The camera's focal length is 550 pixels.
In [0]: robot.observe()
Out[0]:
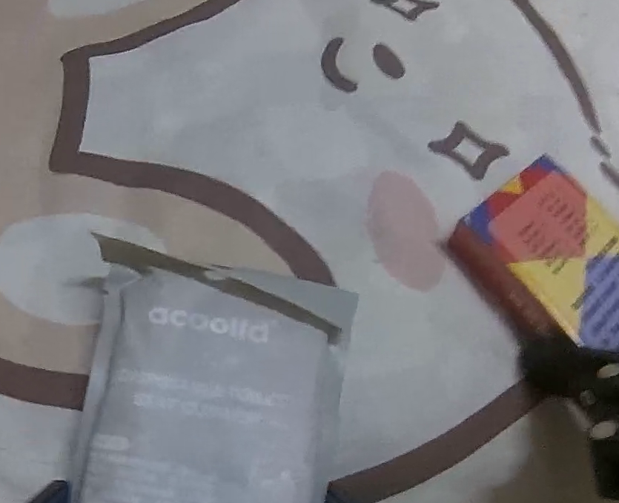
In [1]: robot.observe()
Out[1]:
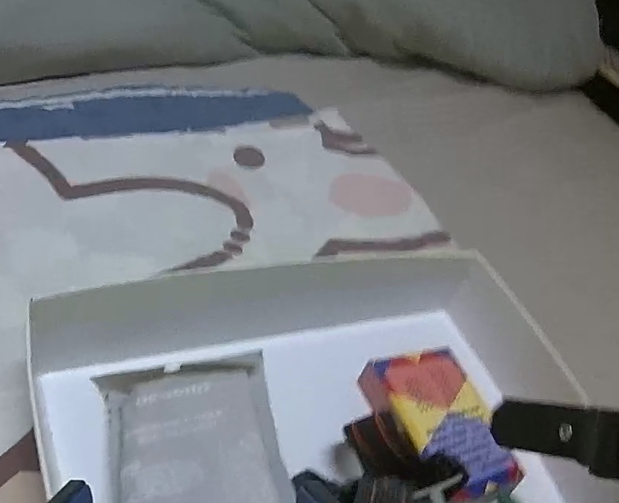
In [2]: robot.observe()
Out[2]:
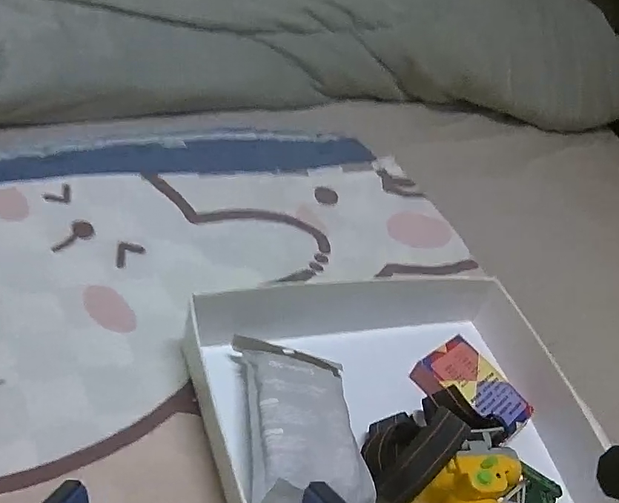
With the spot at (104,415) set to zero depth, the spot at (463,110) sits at 61.9 cm.
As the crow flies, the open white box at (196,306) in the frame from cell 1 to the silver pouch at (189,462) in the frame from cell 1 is 8.4 cm.
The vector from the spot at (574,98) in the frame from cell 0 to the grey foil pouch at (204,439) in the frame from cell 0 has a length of 24.8 cm.
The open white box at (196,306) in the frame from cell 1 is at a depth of 26.4 cm.
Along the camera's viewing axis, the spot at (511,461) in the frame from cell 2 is 31.2 cm out.
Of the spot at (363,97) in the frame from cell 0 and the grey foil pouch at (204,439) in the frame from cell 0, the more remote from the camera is the spot at (363,97) in the frame from cell 0.
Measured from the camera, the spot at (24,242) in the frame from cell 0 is 17.5 cm away.
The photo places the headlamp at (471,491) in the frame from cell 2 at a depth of 29.1 cm.
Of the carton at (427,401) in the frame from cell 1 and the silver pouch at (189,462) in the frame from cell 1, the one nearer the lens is the silver pouch.
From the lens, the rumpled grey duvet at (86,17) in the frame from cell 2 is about 57.9 cm away.
